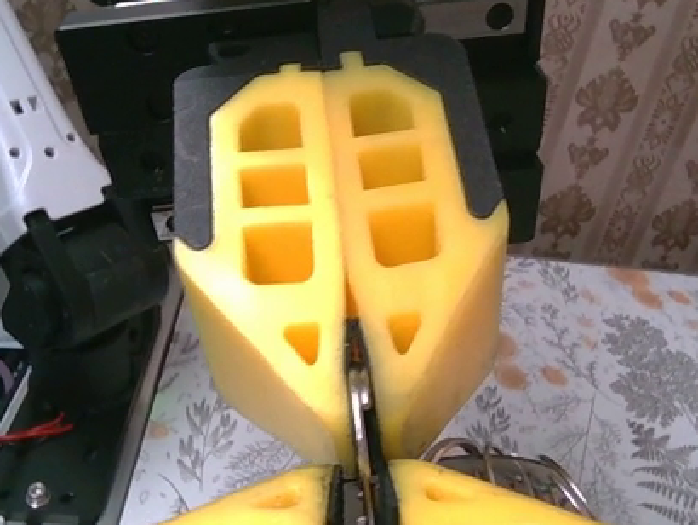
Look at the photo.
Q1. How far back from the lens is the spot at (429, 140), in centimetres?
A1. 10.7

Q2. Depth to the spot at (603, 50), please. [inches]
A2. 26.2

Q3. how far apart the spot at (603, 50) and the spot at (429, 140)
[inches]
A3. 25.2

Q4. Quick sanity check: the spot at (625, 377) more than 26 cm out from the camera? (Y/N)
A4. Y.

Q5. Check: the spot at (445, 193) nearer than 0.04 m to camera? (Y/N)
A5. N.

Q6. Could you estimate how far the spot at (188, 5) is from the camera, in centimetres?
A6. 13.0

